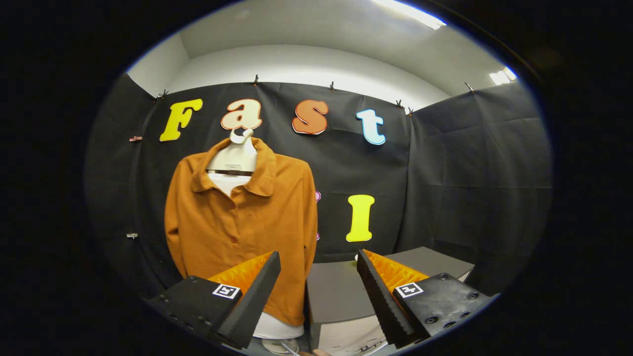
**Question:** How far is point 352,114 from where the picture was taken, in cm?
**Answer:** The depth is 90.2 cm.

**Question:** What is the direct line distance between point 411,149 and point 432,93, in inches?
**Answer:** My estimate is 55.0 in.

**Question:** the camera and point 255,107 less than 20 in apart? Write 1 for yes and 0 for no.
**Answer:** 0

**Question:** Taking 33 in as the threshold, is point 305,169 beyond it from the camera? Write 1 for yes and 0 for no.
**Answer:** 0

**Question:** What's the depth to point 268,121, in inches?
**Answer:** It's about 30.3 in away.

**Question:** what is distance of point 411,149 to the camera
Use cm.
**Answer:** Around 97.7 cm.

